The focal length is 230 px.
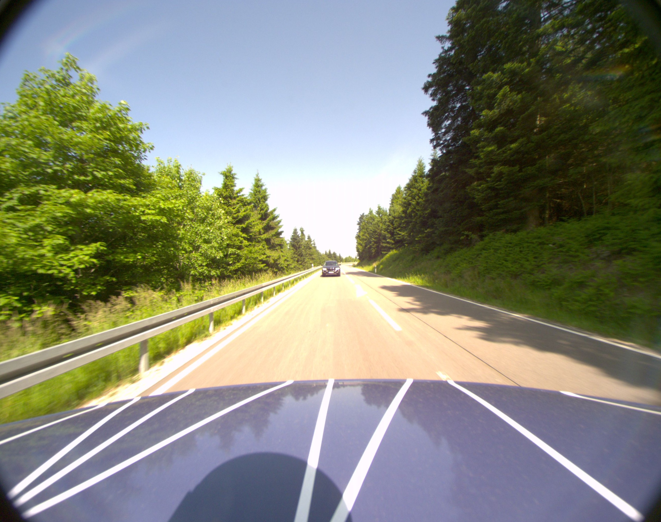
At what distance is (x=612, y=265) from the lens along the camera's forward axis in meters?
7.37

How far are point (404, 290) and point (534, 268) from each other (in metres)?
5.51

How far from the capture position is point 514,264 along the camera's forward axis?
34.5 feet

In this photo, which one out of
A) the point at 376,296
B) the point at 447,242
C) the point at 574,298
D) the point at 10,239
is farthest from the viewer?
the point at 447,242

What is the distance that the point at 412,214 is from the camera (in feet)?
96.0

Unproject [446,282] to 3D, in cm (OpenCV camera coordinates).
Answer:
(723, 118, 1462)

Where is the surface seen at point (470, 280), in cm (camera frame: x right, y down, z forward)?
(726, 87, 1214)

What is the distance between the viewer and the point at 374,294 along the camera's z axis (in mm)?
11261

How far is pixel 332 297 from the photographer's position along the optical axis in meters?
11.0

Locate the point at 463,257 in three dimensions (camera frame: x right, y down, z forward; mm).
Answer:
(8862, -418, 15609)

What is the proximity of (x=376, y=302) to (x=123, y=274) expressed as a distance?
11.0 m

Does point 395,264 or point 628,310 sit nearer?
point 628,310

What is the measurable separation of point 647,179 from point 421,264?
49.9 feet

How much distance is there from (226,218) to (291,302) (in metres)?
12.4

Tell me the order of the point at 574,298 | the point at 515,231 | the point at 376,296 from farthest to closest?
the point at 515,231 > the point at 376,296 > the point at 574,298

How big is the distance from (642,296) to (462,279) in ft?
25.7

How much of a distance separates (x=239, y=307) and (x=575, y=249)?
1183 centimetres

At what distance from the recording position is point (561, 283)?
8066 millimetres

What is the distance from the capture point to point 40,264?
21.1 ft

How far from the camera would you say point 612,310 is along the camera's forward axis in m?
6.10

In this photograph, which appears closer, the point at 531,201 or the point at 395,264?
the point at 531,201

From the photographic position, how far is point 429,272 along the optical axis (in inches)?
744

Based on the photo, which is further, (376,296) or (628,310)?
(376,296)
